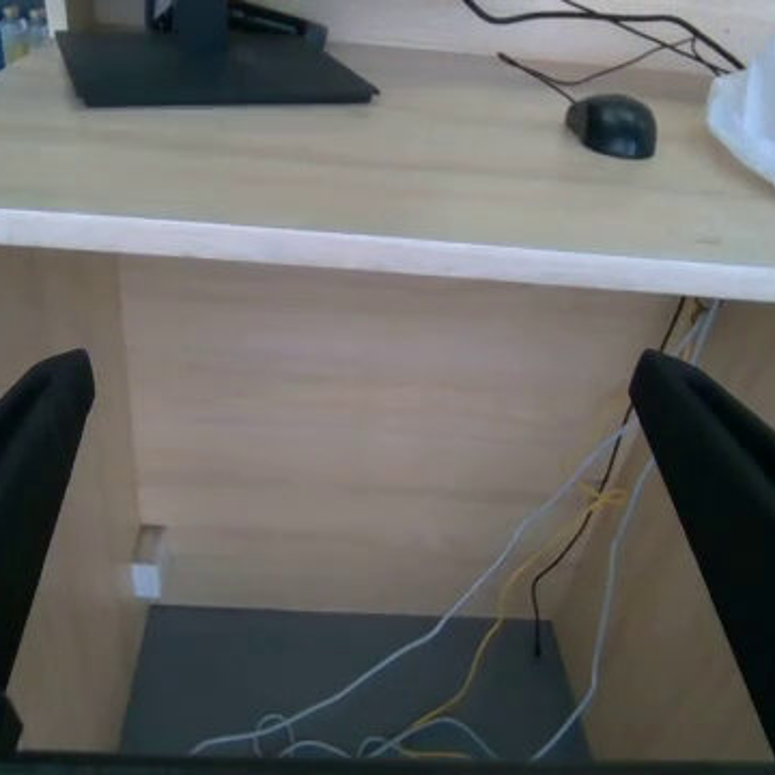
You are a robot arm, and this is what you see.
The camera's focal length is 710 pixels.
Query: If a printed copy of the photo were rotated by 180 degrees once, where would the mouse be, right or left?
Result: Left.
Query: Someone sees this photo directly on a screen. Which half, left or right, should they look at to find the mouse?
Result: Right.
